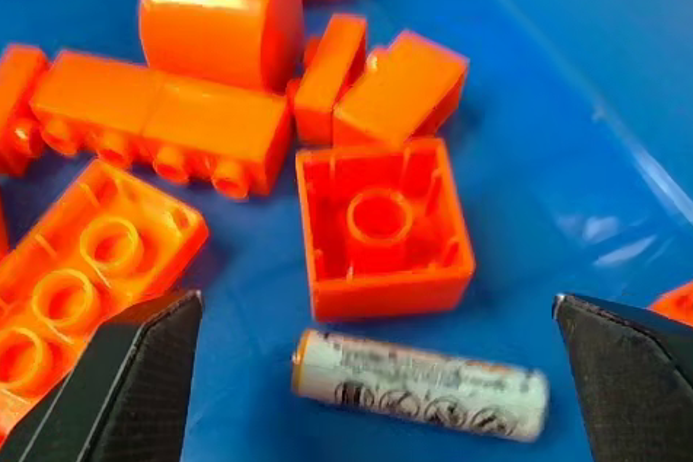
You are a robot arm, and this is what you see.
1. Which is closest to the camera between the orange brick at x=406, y=91 and the battery?
battery
2. How wide does the hand have to open to take the battery (mm)? Just the number.
13
3. how big is the battery lengthwise
I need it in mm. Just the number.
47
